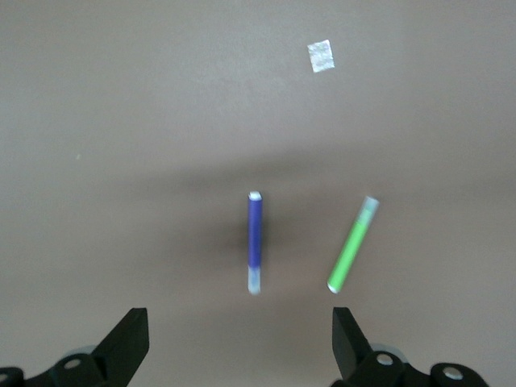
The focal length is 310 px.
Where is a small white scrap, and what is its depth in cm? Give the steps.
Pixel: (321, 56)
Edges: (317, 43), (324, 69)
Size in the image = sqrt((324 - 317)**2 + (69 - 43)**2) = 27 px
Physical size ~ 2.9 cm
Distance = focal length * physical size / size in the image = 310 * 2.9 / 27 = 33.3 cm
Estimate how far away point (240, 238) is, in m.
0.395
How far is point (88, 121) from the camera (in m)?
0.354
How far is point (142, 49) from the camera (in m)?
0.336
